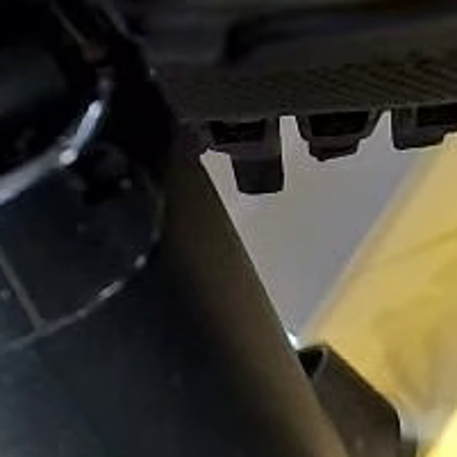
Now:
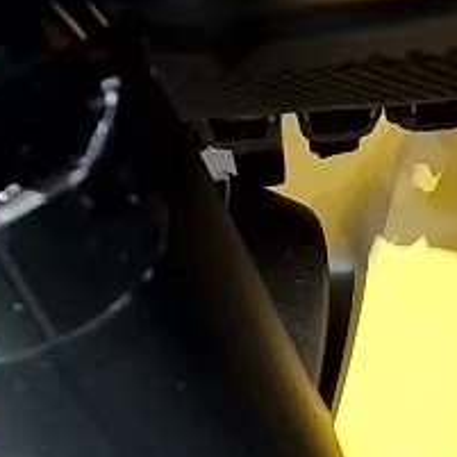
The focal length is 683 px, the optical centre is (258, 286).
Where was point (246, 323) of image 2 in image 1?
on the gripper
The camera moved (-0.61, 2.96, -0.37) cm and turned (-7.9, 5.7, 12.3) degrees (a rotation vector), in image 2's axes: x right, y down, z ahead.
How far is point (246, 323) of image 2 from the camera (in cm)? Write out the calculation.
Same point in image 1: it moves with the camera, so can't triangulate
Depth by eye ≈ 6.1 cm
